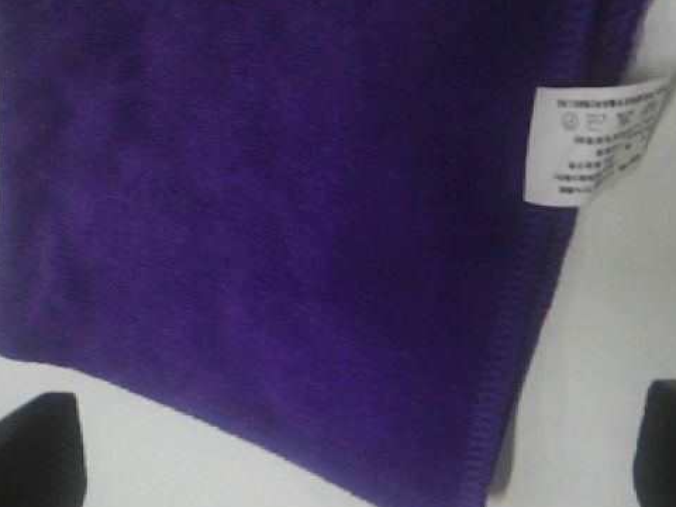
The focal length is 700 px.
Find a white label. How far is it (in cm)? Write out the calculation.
Position in the image: (590, 133)
Edges: (597, 88), (597, 189)
Apparent span = 189 - 88 = 101 px
True span ≈ 2.2 cm
Depth = focal length × true span / apparent span = 700 × 2.2 / 101 = 15.2 cm
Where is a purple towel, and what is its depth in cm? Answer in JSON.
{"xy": [265, 224], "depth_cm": 18.7}
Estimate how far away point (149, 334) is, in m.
0.21
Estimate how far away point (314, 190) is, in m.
0.18
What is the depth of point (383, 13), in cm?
16.1
